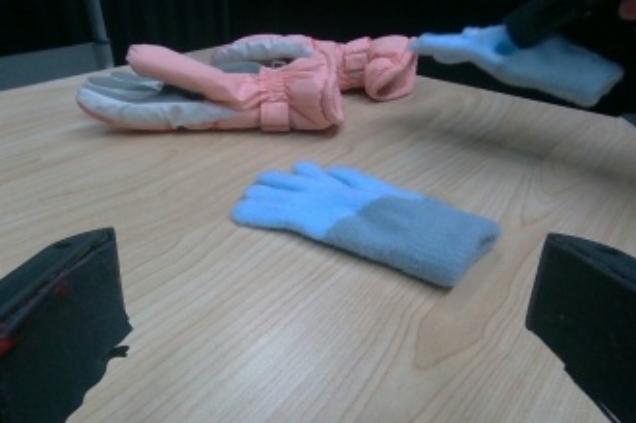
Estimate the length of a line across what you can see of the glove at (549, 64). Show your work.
True span ≈ 10.8 cm
Edges: (449, 35), (616, 84)
Apparent span = √((616 - 449)² + (84 - 35)²) = 174 px
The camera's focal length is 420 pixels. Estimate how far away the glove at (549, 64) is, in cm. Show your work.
Depth = focal length · true span / apparent span = 420 · 10.8 / 174 = 26.1 cm
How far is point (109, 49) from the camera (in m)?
0.86
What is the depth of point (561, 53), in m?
0.26
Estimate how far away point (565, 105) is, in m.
0.42
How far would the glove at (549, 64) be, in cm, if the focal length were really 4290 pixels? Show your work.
Depth = focal length · true span / apparent span = 4290 · 10.8 / 174 = 266.3 cm
